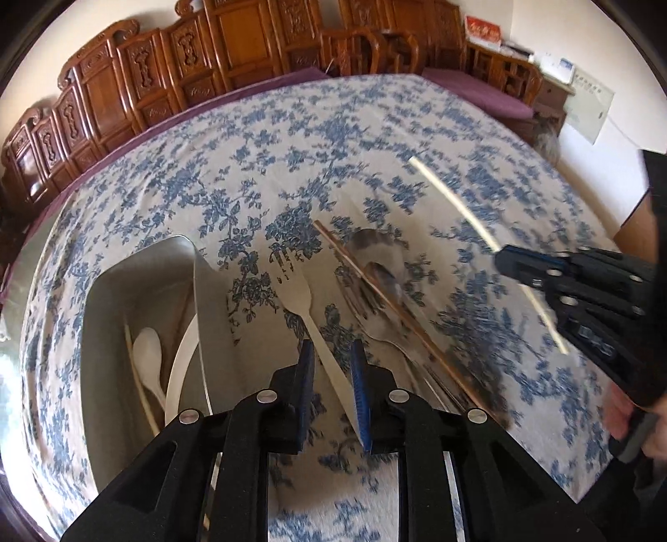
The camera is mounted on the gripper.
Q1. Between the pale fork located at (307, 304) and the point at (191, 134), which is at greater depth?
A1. point at (191, 134)

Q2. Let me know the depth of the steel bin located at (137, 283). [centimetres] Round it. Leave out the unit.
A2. 17

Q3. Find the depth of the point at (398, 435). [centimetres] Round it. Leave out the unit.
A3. 6

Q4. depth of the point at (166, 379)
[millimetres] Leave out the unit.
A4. 155

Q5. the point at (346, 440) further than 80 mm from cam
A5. Yes

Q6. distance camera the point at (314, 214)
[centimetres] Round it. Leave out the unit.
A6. 23

